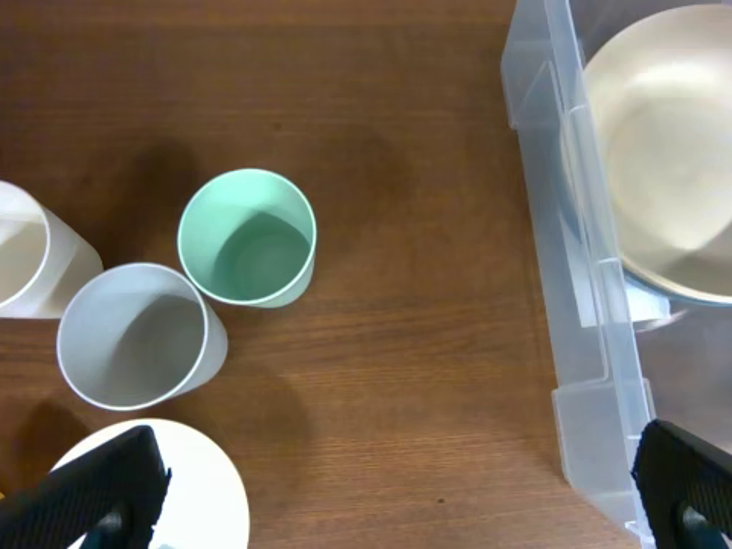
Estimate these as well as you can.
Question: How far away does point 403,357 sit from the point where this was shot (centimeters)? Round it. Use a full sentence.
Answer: In this image, the depth of point 403,357 is roughly 35 cm.

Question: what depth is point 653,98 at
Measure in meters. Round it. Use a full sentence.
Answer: Along the camera's viewing axis, point 653,98 is 0.37 m out.

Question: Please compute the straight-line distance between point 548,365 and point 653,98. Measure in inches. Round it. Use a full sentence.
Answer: The actual distance between point 548,365 and point 653,98 is close to 9 in.

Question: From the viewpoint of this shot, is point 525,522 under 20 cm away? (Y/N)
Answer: N

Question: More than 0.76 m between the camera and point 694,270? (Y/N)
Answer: N

